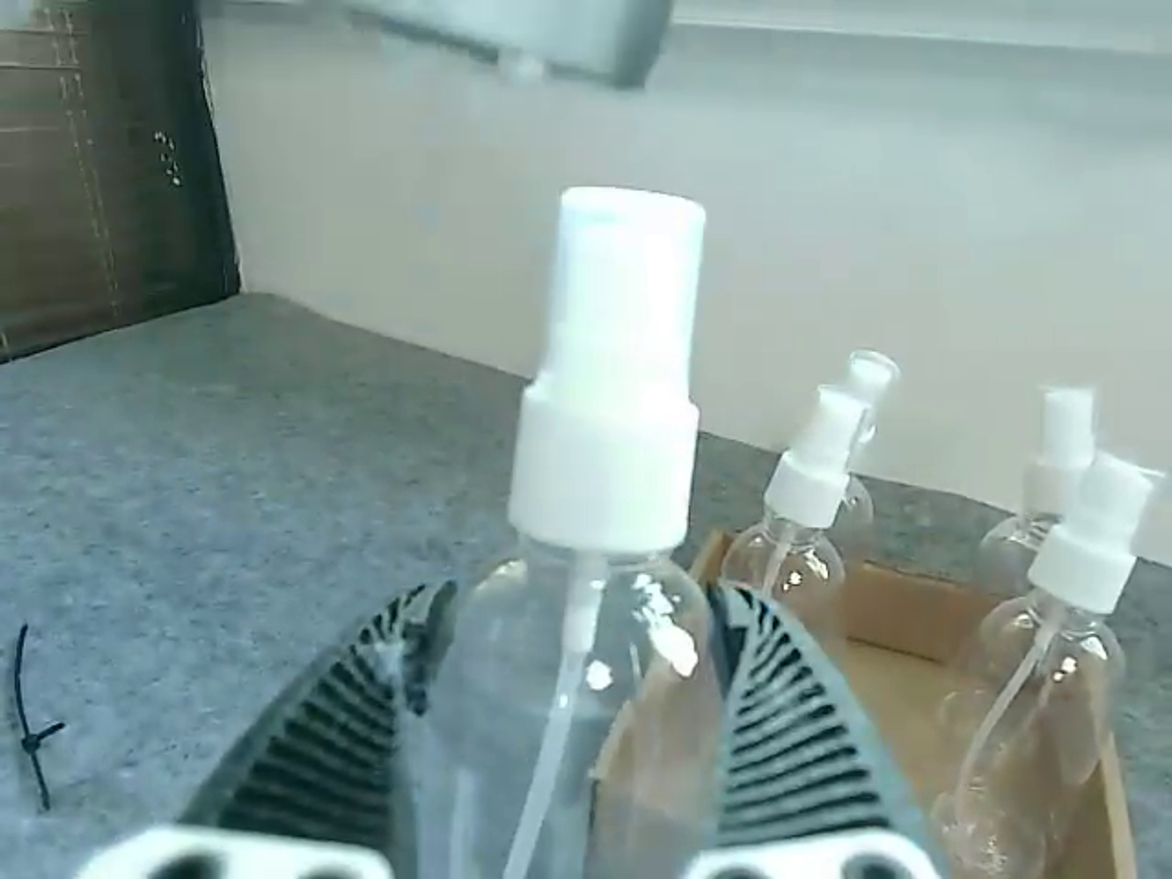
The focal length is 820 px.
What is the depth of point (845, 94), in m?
0.429
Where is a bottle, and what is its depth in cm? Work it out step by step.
Location: (1008, 550)
Edge pixels: (997, 594), (1083, 388)
Span in the image = √((1083 - 997)² + (594 - 388)²) = 223 px
Real span ≈ 8.1 cm
Depth = focal length × real span / span in the image = 820 × 8.1 / 223 = 29.8 cm
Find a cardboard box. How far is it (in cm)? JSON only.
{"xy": [892, 658], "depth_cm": 36.3}
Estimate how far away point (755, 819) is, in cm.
8.4
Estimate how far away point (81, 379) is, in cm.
58.6
